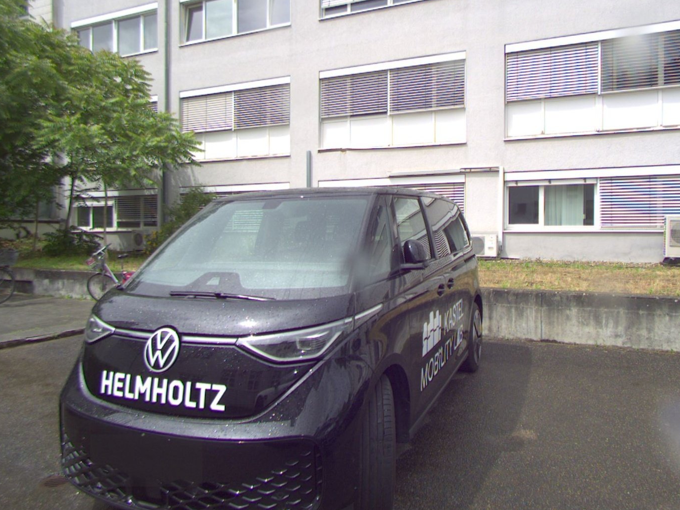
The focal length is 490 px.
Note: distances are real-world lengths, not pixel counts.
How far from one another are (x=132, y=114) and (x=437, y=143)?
7817 millimetres

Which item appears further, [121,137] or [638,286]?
[121,137]

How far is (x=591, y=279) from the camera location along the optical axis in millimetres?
7652

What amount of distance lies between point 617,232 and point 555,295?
18.5 ft

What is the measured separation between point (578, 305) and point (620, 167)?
6.02m

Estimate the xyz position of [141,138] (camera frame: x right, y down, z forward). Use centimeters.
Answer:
(-481, -273, 1211)

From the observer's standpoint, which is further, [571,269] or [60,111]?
[60,111]

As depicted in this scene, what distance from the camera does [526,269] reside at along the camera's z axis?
9574 millimetres

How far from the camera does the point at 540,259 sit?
10902mm

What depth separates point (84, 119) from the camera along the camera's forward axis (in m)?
12.6

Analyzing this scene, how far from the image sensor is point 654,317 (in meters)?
6.12

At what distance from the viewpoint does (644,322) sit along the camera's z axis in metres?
6.16

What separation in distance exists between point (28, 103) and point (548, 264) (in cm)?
1302

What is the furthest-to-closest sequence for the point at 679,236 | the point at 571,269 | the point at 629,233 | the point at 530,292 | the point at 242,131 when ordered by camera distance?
the point at 242,131, the point at 629,233, the point at 679,236, the point at 571,269, the point at 530,292

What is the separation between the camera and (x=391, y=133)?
44.0 feet

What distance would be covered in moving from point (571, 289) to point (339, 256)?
3.42 meters

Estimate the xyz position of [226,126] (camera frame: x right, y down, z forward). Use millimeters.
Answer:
(-3574, -3920, 15670)

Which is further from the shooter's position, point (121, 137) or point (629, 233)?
point (121, 137)

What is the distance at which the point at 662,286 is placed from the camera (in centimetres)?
672

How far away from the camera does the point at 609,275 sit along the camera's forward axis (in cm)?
818

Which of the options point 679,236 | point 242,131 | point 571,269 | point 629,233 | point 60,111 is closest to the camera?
point 571,269

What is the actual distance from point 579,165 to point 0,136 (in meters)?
13.7

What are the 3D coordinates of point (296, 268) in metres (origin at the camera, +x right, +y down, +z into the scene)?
(-0.40, 0.12, 4.69)
